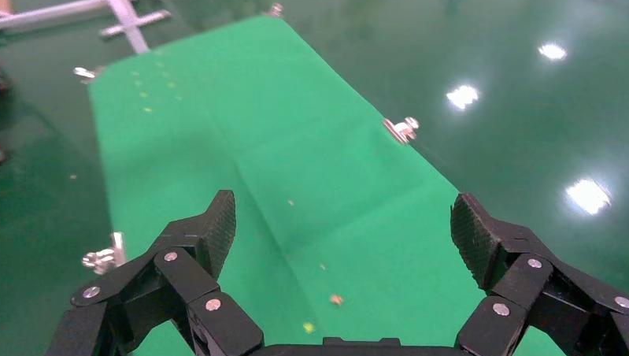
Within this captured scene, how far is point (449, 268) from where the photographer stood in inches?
20.65

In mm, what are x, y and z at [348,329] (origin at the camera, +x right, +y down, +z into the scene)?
(50, 224, 502)

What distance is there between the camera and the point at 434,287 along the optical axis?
1.682 feet

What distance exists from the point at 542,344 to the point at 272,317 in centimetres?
37.9

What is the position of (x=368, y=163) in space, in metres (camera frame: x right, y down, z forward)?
(0.105, -0.028, 0.669)

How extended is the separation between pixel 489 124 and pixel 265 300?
1.768 feet

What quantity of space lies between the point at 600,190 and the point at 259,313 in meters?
0.595

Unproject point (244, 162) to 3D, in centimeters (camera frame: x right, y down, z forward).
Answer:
(-15.0, -3.3, 74.5)

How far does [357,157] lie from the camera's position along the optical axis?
26.97 inches

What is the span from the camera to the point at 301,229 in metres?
0.611

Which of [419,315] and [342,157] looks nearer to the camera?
[419,315]

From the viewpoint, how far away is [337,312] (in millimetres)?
518

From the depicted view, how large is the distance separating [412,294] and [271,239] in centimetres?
25.6

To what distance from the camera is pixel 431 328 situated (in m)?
0.482

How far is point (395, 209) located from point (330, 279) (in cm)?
16.6

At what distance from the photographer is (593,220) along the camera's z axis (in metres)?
0.526

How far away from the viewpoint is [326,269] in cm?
55.9

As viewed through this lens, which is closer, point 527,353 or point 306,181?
point 527,353

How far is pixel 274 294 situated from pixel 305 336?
0.083m

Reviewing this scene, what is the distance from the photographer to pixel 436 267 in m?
0.528
